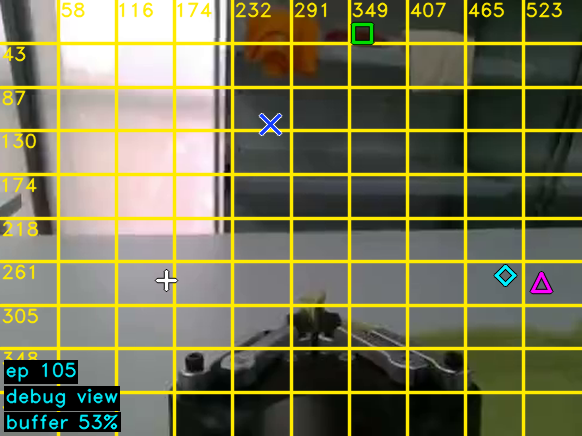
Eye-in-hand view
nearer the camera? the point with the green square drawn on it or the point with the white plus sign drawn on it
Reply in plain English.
Out of the point with the green square drawn on it and the point with the white plus sign drawn on it, closest to the camera is the point with the white plus sign drawn on it.
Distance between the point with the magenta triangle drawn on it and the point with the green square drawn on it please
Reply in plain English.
The straight-line distance between the point with the magenta triangle drawn on it and the point with the green square drawn on it is 92.8 cm.
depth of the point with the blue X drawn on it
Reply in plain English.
Along the camera's viewing axis, the point with the blue X drawn on it is 140.0 cm out.
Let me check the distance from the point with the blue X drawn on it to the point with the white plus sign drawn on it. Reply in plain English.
The distance of the point with the blue X drawn on it from the point with the white plus sign drawn on it is about 106.9 cm.
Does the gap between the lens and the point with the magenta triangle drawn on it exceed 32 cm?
yes
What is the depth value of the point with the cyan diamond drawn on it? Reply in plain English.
Along the camera's viewing axis, the point with the cyan diamond drawn on it is 47.6 cm out.
